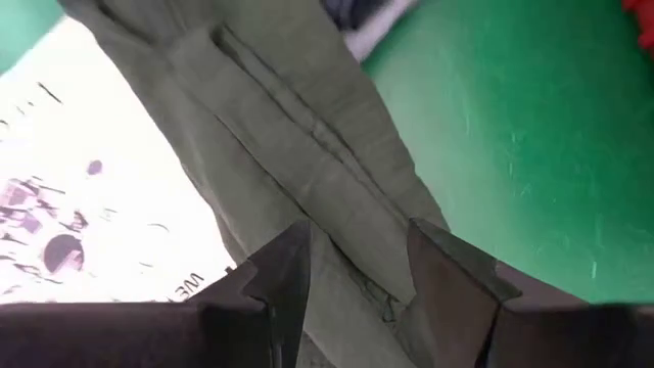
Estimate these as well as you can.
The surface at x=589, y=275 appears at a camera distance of 232 millimeters.
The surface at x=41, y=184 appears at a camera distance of 258 millimeters.
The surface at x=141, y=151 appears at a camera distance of 258 millimeters.
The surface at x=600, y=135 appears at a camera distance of 242 millimeters.
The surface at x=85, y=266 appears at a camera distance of 250 millimeters.
